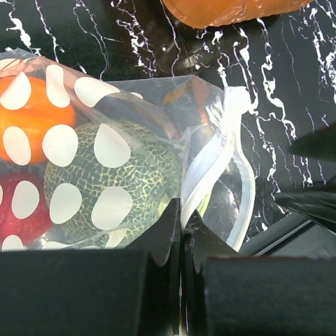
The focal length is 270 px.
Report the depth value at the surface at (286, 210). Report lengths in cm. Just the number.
41.7
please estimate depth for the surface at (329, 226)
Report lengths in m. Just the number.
0.203
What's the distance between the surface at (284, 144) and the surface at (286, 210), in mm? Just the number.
104
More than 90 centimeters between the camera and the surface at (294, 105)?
No.
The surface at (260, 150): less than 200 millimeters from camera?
No.
